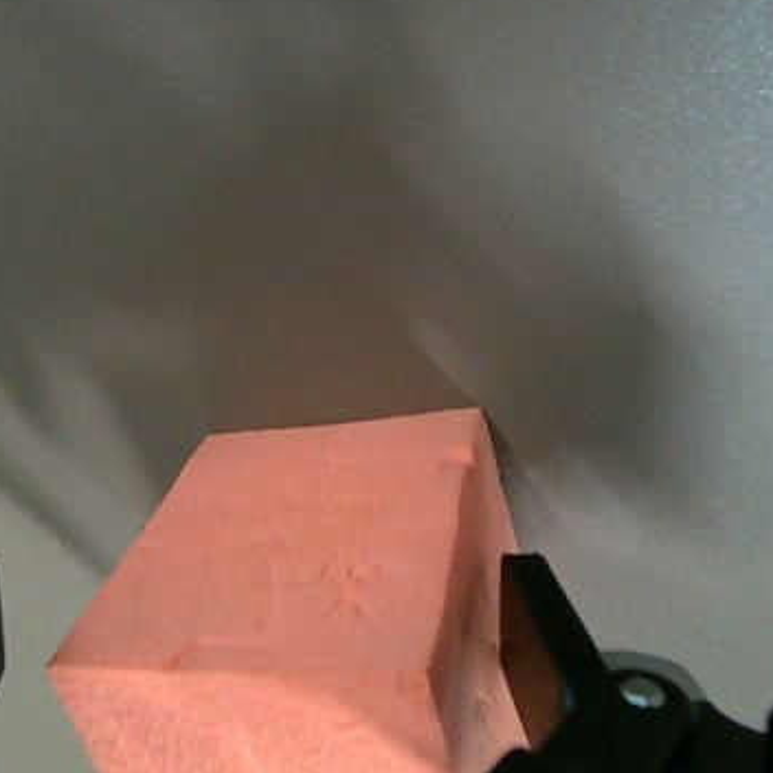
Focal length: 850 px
Give the horizontal offset in the image from the fingertips to the orange block. Answer: I'd say 0.8 centimetres to the right.
What's the camera's distance to the orange block? Answer: Roughly 11.8 centimetres.
